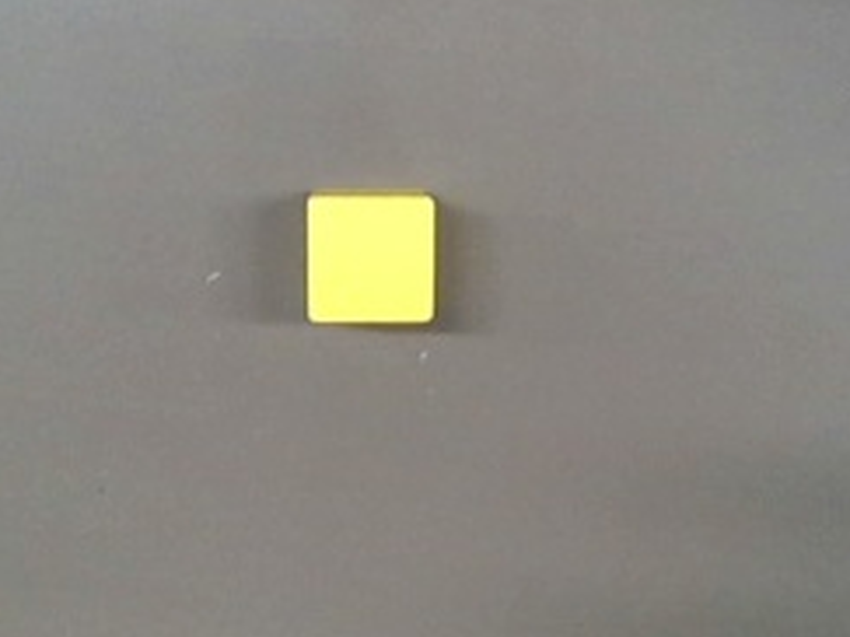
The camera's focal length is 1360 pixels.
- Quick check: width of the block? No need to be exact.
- 5 centimetres
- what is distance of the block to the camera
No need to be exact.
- 54 centimetres
